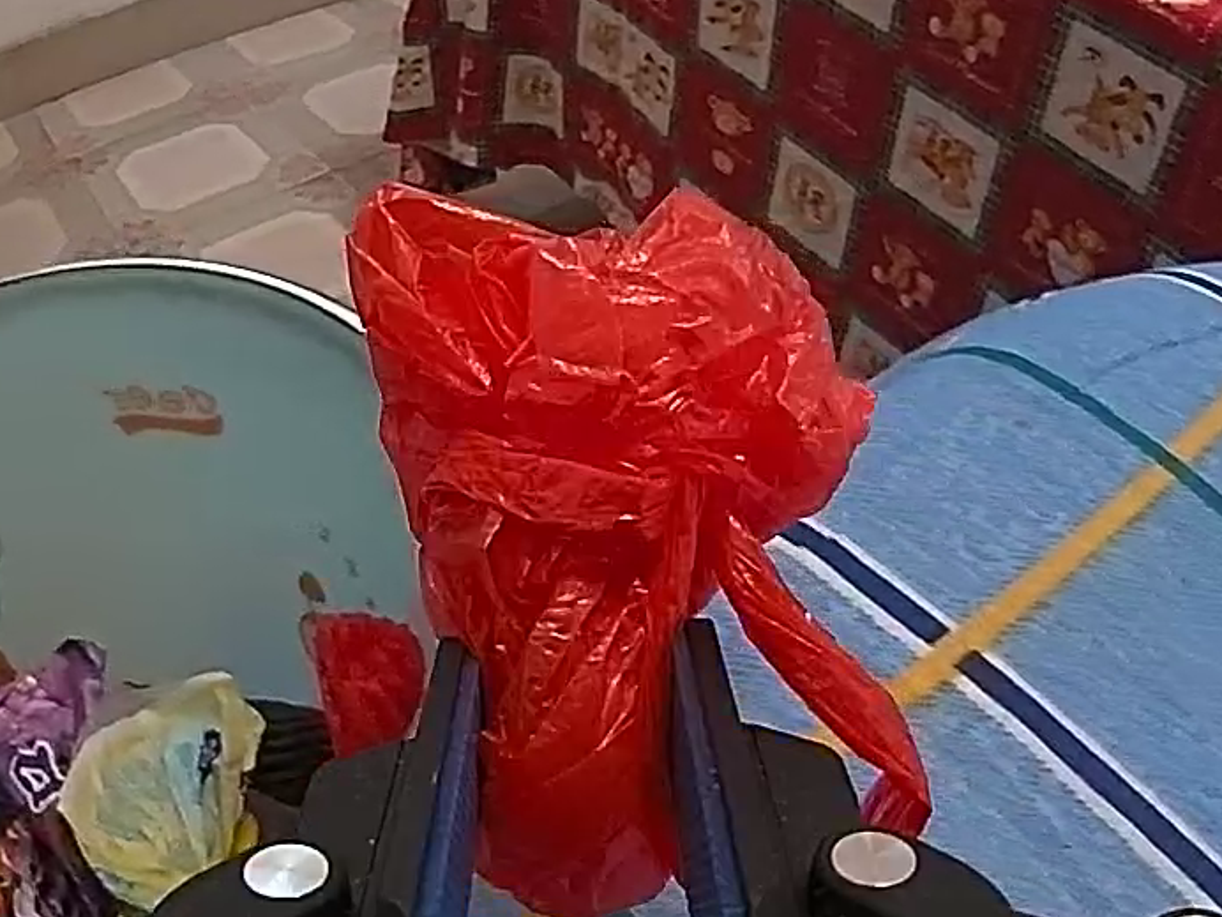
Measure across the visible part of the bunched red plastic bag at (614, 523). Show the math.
Real size ≈ 5.1 cm
Endpoints: (421, 568), (846, 471)
Apparent size = sqrt((846 - 421)^2 + (568 - 471)^2) = 436 px
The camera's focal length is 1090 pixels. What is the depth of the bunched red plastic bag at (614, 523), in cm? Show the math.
Distance = focal length * real size / apparent size = 1090 * 5.1 / 436 = 12.8 cm
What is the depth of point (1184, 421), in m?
0.22
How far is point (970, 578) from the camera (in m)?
0.19
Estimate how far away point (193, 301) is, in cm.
28.7
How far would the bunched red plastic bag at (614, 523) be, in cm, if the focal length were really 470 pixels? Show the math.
Distance = focal length * real size / apparent size = 470 * 5.1 / 436 = 5.5 cm
